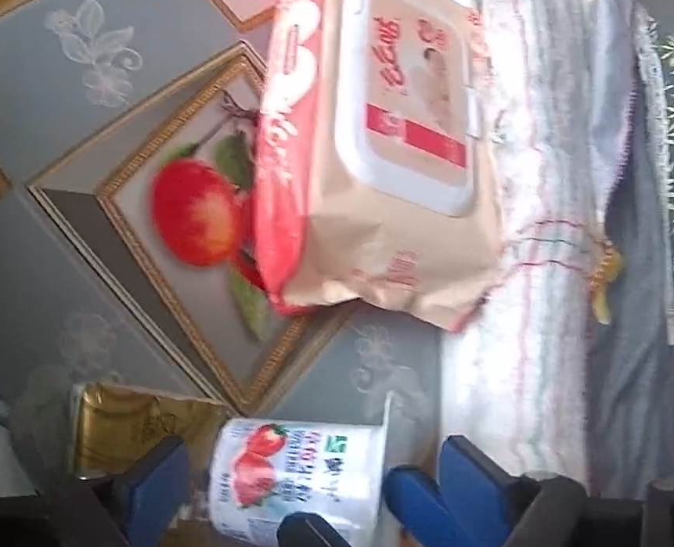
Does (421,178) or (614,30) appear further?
(614,30)

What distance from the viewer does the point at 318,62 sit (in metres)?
0.236

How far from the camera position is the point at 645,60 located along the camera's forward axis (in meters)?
0.449

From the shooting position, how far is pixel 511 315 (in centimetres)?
26.6

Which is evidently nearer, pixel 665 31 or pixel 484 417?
pixel 484 417

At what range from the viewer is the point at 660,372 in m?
0.345

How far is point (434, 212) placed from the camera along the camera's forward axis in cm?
25.1

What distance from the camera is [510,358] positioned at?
0.263 meters

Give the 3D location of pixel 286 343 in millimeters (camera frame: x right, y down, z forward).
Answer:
(-22, 30, 252)

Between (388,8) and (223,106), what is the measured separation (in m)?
0.092

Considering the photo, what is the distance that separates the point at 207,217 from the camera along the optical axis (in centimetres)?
24.4

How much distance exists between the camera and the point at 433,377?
293 millimetres

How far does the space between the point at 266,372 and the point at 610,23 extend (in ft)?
1.141

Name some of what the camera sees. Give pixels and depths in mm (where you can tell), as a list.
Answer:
- glossy oilcloth (13, 34): 208 mm
- small round yogurt cup (294, 474)
- rolled towel (536, 153): 274 mm

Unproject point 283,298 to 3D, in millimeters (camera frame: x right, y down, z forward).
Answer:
(-21, 10, 231)

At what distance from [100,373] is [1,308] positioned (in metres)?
0.045

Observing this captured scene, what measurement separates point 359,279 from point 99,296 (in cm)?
10.6

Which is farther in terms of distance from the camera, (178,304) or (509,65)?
(509,65)
